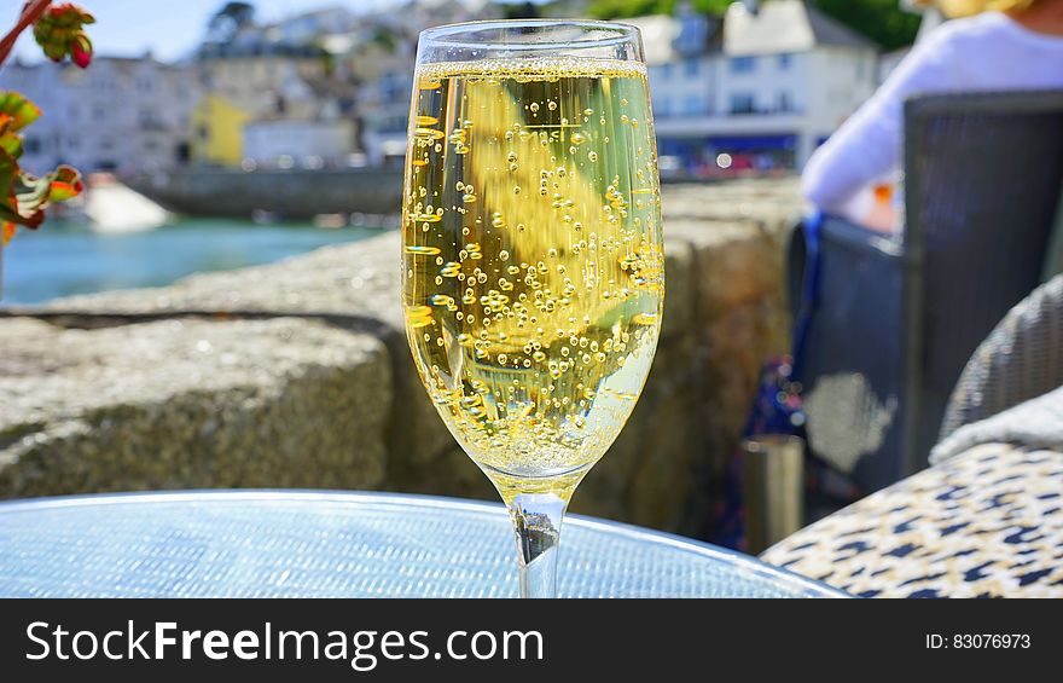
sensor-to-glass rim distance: 42 cm.
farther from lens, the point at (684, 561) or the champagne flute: The point at (684, 561).
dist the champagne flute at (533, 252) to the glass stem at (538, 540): 7 cm.
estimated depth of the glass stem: 41 cm.
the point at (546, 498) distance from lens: 41 cm.
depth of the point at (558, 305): 41 cm.
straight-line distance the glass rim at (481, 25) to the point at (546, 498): 11 cm.
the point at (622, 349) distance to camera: 42 cm.
